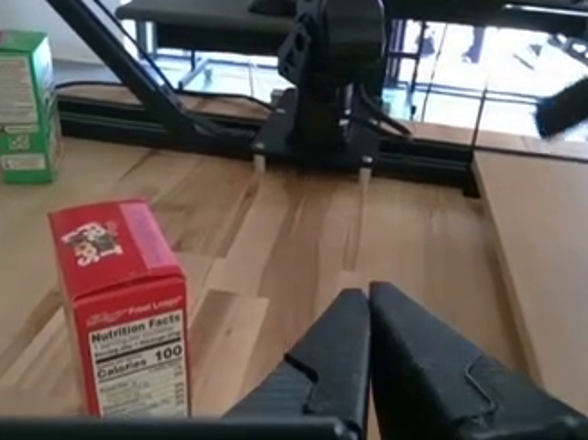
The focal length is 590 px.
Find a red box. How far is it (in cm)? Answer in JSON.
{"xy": [118, 267], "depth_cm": 22.5}
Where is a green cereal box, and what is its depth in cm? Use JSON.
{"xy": [13, 58], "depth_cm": 47.4}
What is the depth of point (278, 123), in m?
0.64
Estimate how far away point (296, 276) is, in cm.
43.4
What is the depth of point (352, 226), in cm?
50.8
